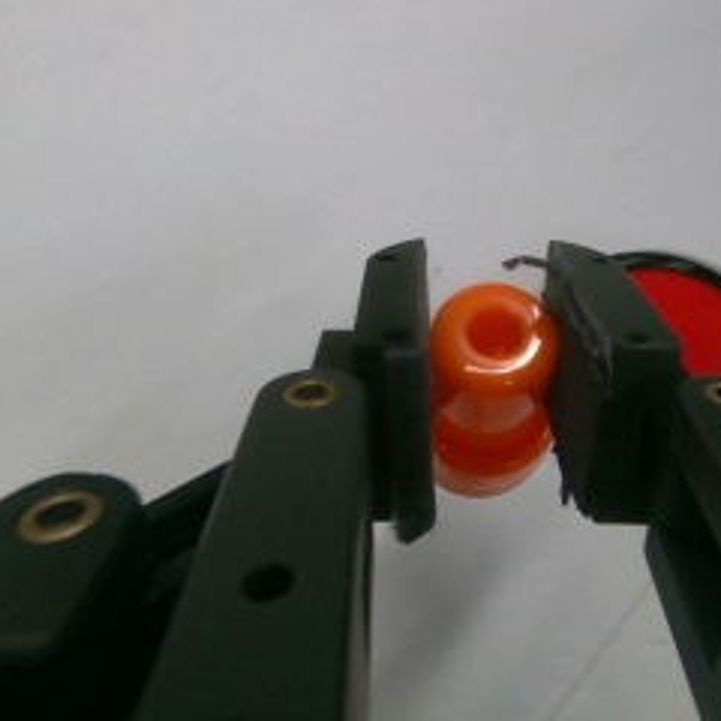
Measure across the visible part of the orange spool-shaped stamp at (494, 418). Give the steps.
True span ≈ 3.5 cm
Endpoints: (494, 283), (494, 494)
Span in pixels = 494 - 283 = 211 px
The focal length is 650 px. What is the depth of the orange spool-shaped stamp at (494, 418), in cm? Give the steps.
Distance from the camera = focal length × true span / span in pixels = 650 × 3.5 / 211 = 10.8 cm
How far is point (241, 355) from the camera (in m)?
0.161
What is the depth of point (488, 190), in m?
0.204
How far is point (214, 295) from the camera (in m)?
0.169
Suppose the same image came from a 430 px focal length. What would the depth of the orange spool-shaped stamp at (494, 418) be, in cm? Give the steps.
Distance from the camera = focal length × true span / span in pixels = 430 × 3.5 / 211 = 7.1 cm
